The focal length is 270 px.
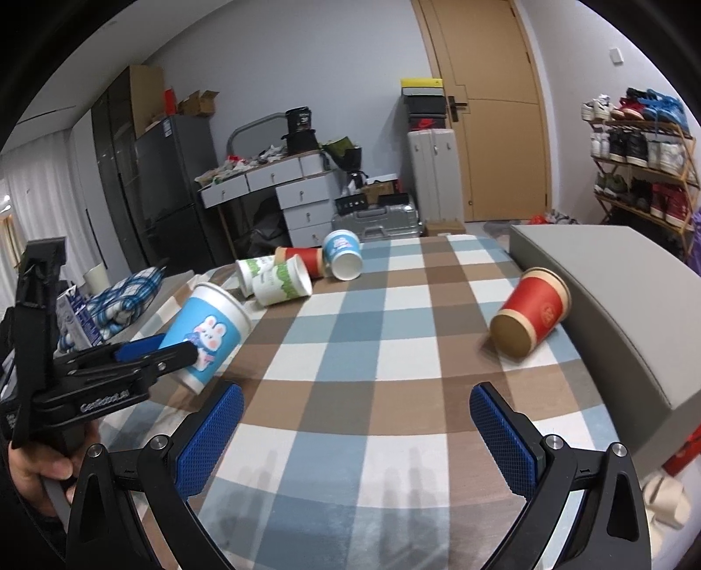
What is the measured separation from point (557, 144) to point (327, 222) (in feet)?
6.626

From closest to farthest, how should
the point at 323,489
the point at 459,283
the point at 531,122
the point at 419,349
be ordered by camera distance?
1. the point at 323,489
2. the point at 419,349
3. the point at 459,283
4. the point at 531,122

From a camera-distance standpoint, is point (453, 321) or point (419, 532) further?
point (453, 321)

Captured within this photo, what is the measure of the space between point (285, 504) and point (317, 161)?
1771 millimetres

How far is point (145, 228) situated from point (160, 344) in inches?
102.08

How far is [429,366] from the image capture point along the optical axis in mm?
262

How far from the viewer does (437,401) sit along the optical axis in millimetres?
223

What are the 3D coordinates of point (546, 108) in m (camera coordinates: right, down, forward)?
(1.529, -1.587, 1.333)

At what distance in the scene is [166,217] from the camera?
172.9 cm

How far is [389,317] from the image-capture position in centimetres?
34.9

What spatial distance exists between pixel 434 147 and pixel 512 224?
3.279ft

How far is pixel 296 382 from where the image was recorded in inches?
10.88

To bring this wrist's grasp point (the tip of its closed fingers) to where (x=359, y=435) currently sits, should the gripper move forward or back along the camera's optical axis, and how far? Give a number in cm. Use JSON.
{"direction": "forward", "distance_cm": 7.9}

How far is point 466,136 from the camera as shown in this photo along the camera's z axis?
164.8 cm

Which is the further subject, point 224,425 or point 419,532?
point 419,532

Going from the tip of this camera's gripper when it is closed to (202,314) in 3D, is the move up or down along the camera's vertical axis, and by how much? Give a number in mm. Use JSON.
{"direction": "up", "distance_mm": 29}

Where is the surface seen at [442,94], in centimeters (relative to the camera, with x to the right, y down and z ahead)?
(52.1, -129.3, 123.1)

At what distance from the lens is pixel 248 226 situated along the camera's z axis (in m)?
2.197

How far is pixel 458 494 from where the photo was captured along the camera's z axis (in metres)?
0.145

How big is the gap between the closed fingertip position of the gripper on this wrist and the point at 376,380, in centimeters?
13.8

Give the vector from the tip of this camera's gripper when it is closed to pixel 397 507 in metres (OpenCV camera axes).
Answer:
(0.026, 0.104, 0.018)

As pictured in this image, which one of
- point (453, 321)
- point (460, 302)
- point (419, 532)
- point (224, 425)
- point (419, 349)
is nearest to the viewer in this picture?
point (224, 425)

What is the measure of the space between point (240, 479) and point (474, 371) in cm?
23.9

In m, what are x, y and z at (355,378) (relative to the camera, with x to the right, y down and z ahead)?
(-0.002, 0.074, 0.268)

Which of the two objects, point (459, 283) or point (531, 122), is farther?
point (531, 122)

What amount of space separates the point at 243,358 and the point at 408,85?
173.1 centimetres

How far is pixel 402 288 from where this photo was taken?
411 mm
